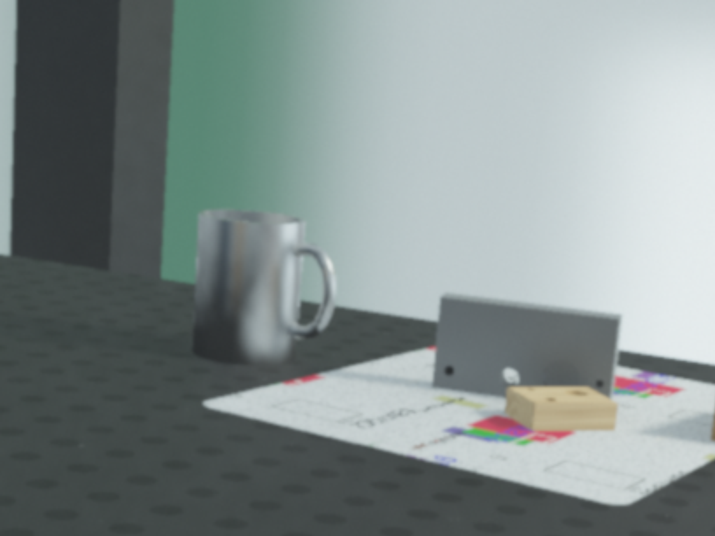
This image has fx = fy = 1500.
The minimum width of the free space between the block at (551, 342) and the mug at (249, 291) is 82 millimetres.
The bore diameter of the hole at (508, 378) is 15 millimetres.
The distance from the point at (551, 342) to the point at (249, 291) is 226 millimetres.
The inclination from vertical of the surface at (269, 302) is 0°.
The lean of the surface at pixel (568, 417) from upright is 0°.
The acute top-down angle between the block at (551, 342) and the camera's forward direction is 75°.
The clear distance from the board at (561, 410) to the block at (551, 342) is 16 millimetres.
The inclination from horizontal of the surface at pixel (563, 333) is 90°.
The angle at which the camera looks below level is 8°.
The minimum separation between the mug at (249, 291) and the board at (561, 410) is 161 millimetres.
